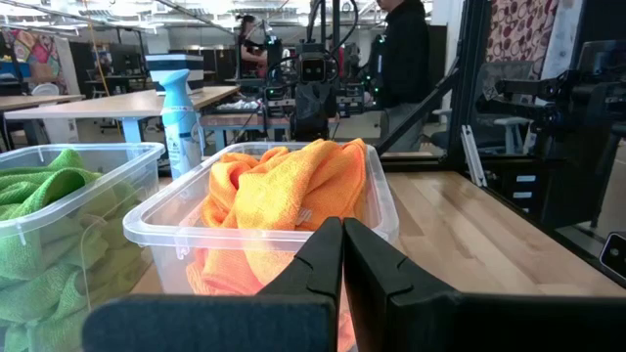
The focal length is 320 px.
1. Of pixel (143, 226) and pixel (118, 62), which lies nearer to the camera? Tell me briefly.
It looks like pixel (143, 226) is nearer.
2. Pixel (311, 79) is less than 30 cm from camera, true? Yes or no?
no
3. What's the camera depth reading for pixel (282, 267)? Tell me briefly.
It's roughly 19.7 cm from the lens.
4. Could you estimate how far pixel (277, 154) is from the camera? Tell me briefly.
About 31.1 cm.
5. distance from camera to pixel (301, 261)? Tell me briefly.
The depth is 7.2 cm.
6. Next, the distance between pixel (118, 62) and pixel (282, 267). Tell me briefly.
About 492.8 cm.
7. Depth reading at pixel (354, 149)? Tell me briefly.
Roughly 32.0 cm from the viewpoint.
